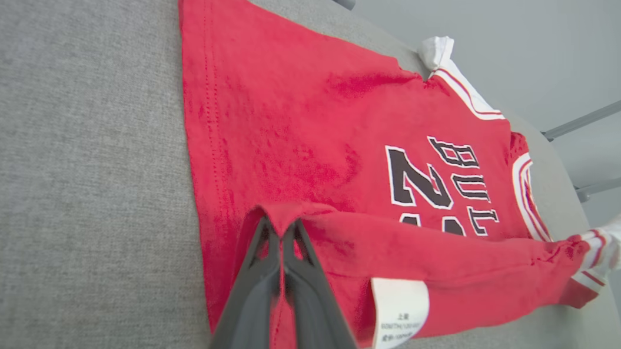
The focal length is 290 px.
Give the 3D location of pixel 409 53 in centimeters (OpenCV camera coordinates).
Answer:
(12.0, -14.7, 37.4)

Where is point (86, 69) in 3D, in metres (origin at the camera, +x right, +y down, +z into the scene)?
(-0.108, -0.051, 0.134)

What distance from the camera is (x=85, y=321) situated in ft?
0.316

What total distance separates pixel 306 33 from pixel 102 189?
176mm

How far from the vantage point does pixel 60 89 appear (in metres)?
0.124

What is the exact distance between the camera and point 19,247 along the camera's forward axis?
9.4 cm

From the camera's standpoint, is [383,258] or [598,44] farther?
[598,44]

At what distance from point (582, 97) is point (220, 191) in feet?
4.149

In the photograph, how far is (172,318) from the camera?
0.113 metres

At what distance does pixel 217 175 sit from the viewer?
0.474 feet

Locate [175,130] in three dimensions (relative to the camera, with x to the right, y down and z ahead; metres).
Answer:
(-0.070, -0.022, 0.146)

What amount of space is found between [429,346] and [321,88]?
0.188 m

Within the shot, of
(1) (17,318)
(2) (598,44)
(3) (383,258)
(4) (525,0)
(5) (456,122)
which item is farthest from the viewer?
(2) (598,44)

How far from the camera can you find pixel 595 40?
2.540 feet

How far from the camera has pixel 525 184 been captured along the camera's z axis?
359mm

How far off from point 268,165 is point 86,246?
0.091 metres

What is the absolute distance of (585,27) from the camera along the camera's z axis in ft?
2.414

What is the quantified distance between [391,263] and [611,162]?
1471 mm

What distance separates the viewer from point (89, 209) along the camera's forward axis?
0.111 meters

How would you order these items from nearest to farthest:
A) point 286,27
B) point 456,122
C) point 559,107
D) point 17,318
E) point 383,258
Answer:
point 17,318 < point 383,258 < point 286,27 < point 456,122 < point 559,107

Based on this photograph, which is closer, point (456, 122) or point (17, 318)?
point (17, 318)

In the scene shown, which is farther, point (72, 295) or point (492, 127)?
point (492, 127)

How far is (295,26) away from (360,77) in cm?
6.1
